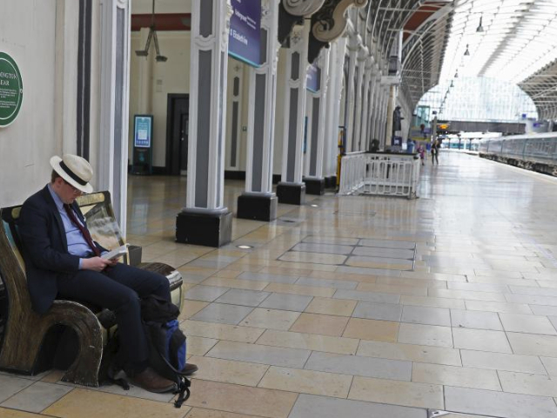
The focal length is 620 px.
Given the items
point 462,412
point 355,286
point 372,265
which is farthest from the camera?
point 372,265

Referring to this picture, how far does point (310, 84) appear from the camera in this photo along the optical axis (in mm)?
14155

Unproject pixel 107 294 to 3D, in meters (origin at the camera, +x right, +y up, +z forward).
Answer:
(-0.92, -0.46, 3.40)

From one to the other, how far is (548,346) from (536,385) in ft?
2.89

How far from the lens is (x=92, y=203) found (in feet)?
14.1

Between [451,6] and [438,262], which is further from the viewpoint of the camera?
[451,6]

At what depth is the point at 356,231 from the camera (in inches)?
396

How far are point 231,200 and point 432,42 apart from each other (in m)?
41.3

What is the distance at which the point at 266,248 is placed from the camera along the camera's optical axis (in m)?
8.18

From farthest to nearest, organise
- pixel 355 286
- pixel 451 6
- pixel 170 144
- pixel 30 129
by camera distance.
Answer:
pixel 451 6
pixel 170 144
pixel 355 286
pixel 30 129

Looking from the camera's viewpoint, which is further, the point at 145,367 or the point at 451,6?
the point at 451,6

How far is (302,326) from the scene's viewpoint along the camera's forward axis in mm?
4786

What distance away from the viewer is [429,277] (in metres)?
6.78

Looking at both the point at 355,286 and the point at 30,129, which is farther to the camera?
the point at 355,286

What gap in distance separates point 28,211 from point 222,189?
5.17 m

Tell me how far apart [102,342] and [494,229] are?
8.83 metres

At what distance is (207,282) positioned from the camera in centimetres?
613

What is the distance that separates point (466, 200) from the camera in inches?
636

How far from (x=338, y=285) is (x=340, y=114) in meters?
14.9

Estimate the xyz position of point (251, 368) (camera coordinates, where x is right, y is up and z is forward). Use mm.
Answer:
(-170, -993, 3882)

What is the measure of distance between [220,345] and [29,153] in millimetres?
1918

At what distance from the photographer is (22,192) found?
14.6 feet

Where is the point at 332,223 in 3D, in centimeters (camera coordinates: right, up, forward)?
(96, -25, 1089)
